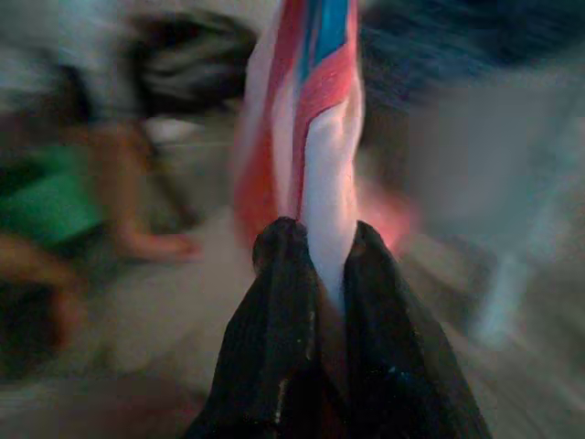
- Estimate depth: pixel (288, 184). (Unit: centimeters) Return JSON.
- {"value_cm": 10.6}
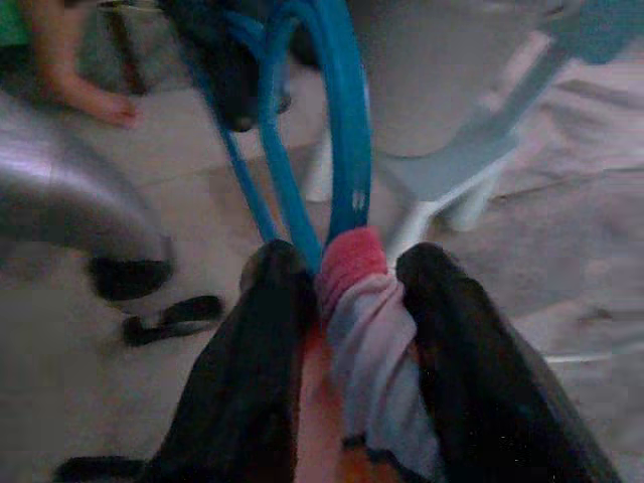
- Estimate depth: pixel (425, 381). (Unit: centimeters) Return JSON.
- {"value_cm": 6.5}
